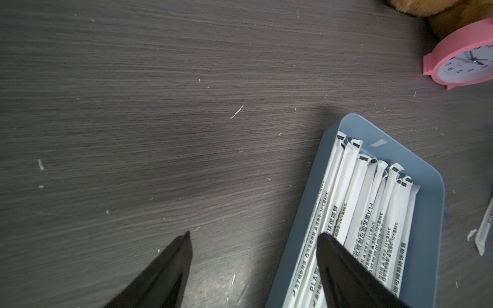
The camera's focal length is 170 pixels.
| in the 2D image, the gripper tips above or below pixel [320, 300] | above |
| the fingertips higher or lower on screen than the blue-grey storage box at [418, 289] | higher |
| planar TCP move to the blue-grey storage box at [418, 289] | right 21 cm; down 15 cm |
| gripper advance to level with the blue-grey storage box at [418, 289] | 5 cm |
